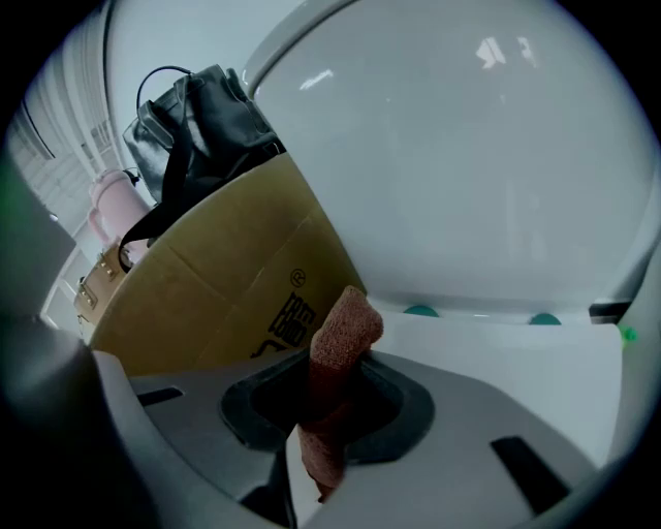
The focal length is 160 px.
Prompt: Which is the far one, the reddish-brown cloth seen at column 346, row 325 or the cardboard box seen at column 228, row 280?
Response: the cardboard box

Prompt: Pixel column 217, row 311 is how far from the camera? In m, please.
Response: approx. 0.170 m

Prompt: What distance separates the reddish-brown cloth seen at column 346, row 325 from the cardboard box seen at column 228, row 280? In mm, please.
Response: approx. 169 mm

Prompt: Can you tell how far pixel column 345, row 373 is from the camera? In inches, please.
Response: approx. 3.3 in

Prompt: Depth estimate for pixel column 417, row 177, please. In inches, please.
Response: approx. 3.5 in

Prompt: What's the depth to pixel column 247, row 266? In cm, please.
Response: approx. 20.2 cm

